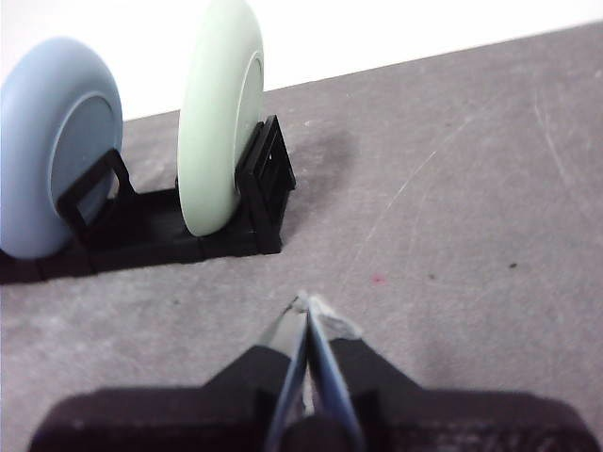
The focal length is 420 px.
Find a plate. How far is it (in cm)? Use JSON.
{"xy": [61, 105], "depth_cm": 33.2}
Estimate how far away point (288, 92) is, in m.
0.73
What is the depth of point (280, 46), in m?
0.73
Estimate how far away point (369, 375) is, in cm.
8.4
